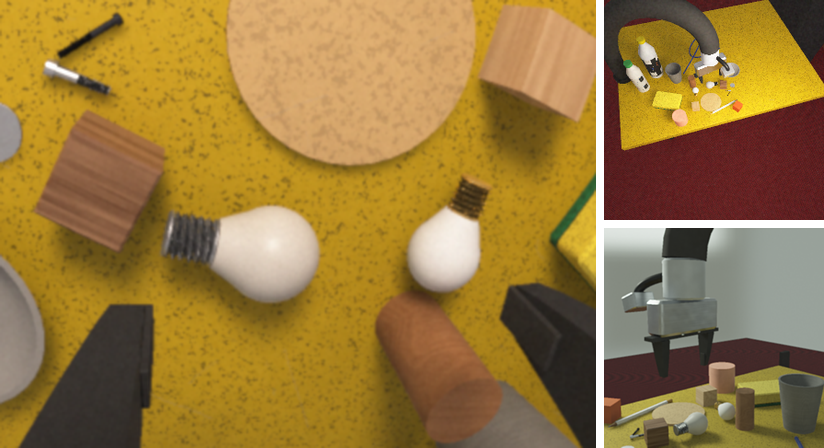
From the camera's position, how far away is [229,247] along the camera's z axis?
0.579ft

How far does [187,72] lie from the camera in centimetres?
17.7

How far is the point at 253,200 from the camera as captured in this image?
20.0cm

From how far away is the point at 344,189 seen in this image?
0.21 metres

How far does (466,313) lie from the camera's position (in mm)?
243
